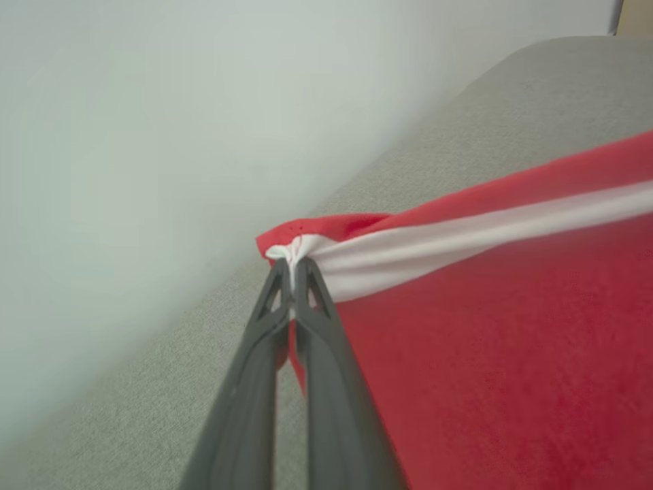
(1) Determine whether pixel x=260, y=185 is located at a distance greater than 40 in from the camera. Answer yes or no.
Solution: No.
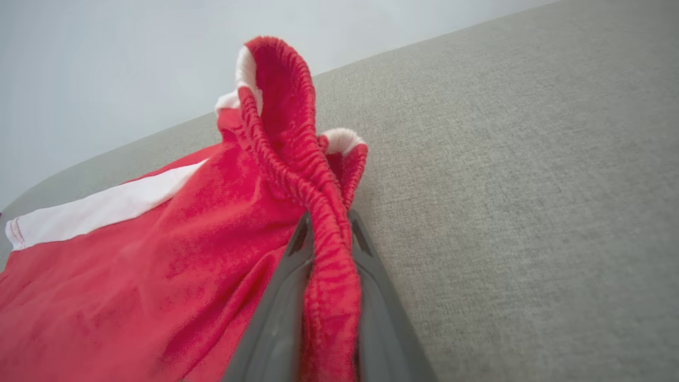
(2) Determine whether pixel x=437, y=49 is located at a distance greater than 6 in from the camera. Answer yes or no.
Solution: Yes.
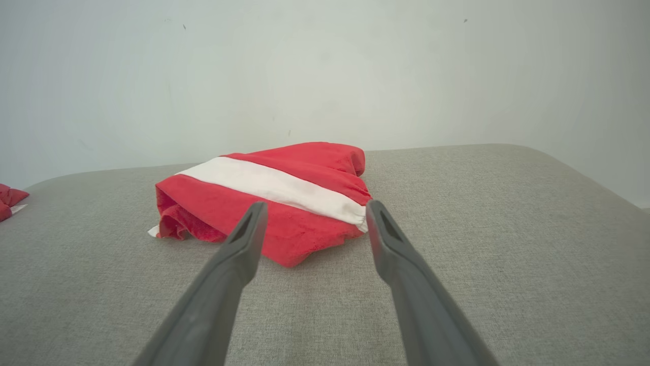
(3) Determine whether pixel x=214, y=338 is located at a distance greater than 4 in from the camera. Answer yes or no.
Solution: No.
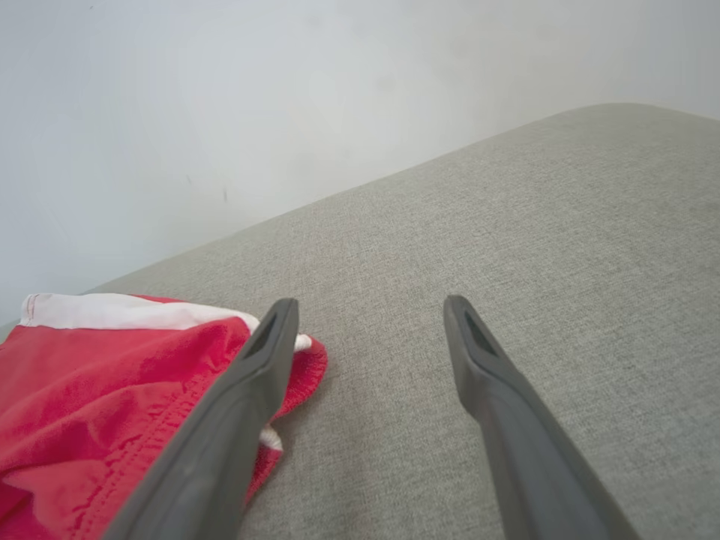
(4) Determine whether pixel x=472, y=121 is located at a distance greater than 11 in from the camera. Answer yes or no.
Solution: Yes.
